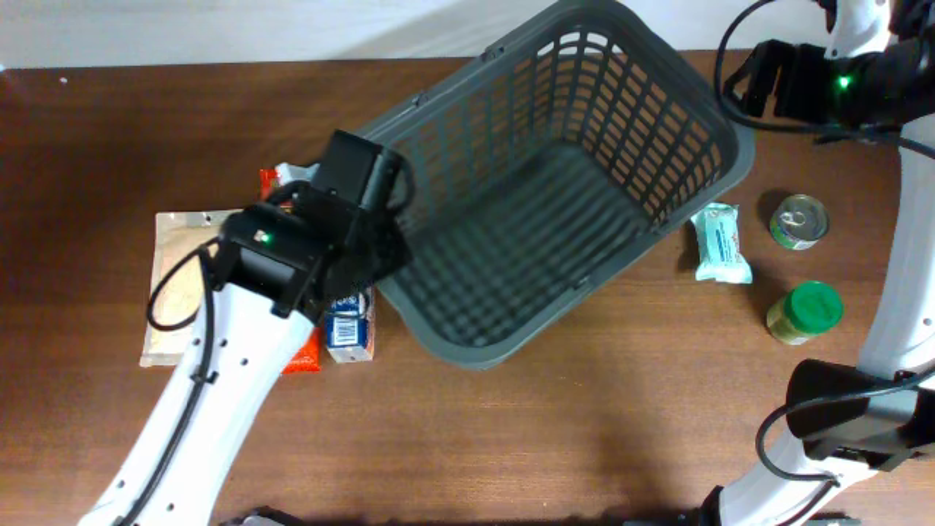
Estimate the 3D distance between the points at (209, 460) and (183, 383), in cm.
5.0
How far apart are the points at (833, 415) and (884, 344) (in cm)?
6.0
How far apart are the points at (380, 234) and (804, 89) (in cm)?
40.2
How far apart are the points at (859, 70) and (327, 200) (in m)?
0.45
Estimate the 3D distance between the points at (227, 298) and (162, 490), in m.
0.12
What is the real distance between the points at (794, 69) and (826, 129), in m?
0.07
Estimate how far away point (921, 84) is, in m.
0.45
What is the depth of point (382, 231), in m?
0.61
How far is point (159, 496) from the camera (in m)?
0.39
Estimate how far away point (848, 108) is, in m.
0.56
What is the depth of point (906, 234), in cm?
45.6
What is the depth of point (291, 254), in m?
0.43
